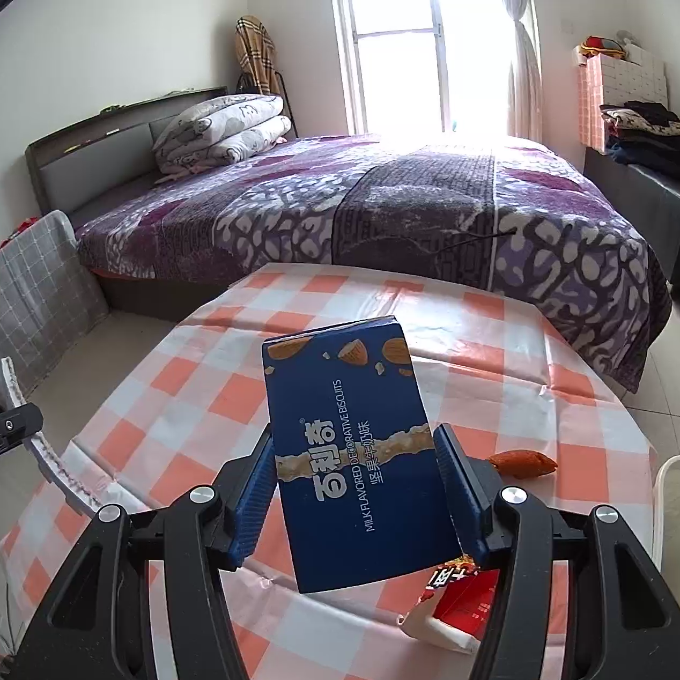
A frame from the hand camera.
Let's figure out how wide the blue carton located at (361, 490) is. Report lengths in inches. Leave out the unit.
2
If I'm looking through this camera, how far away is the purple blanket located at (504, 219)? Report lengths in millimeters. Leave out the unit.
432
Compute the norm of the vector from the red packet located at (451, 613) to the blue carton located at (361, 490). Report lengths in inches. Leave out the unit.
5
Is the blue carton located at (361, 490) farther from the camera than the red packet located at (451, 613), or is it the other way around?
red packet
